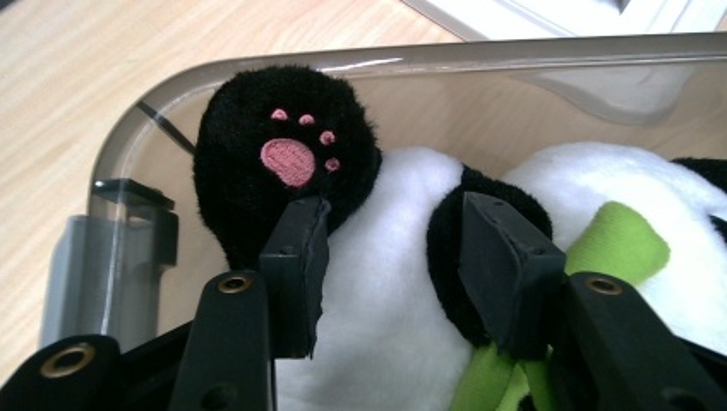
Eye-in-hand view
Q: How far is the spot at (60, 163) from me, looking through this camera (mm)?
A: 231 mm
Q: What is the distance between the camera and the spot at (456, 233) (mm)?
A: 98 mm
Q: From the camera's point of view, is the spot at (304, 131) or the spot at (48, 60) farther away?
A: the spot at (48, 60)
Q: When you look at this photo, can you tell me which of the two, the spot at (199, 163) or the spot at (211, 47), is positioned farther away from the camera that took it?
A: the spot at (211, 47)
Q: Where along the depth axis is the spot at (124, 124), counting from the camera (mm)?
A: 98 mm
